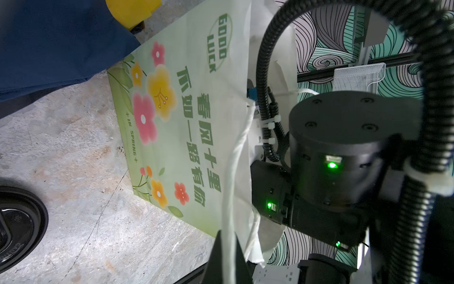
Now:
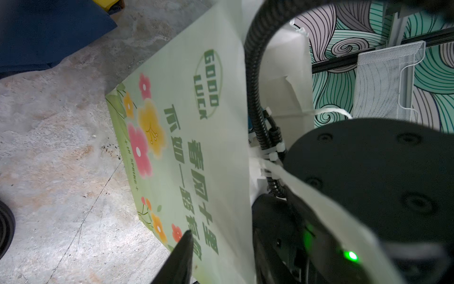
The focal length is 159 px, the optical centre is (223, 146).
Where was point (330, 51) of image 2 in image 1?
[311, 64]
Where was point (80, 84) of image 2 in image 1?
[101, 92]
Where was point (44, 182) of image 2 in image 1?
[70, 179]
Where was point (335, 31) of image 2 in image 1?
[316, 48]
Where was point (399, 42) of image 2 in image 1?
[366, 63]
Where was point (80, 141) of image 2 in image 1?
[100, 143]
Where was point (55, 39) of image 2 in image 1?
[92, 57]
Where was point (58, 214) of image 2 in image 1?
[81, 207]
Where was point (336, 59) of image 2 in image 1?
[316, 71]
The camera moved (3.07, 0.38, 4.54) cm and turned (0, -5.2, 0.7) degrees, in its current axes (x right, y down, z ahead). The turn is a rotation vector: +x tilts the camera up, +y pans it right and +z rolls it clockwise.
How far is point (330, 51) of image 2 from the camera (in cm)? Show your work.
Match in image 1: (311, 64)
Lens distortion: small, but non-square pixels can throw off triangulation
Depth ≈ 65.5 cm
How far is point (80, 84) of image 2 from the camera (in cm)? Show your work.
Match in image 1: (101, 92)
Lens distortion: small
Without the rotation = (101, 92) rotated by (0, 5.2, -0.7) degrees = (122, 97)
Parallax in x = 122 − 80 = 42 px
Pixels from centre = 122 − 223 = -101 px
Depth = (focal length × move right − pixels from centre × move ahead) / parallax = (159 × 3.07 − (-101) × 4.54) / 42 = (488.13 − (-458.54)) / 42 = 946.67 / 42 = 22.5 cm
